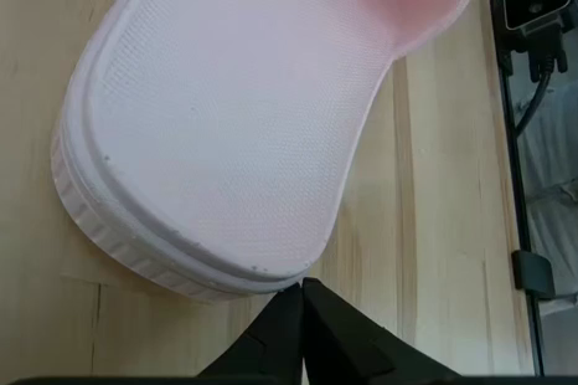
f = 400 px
Counting only the direction the gripper points, the pink slide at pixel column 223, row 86 is ahead of the jaw tips by 16 mm.
For the TCP to aim directly at the pink slide, the required in-plane correction is 20 mm to the left and 54 mm up.
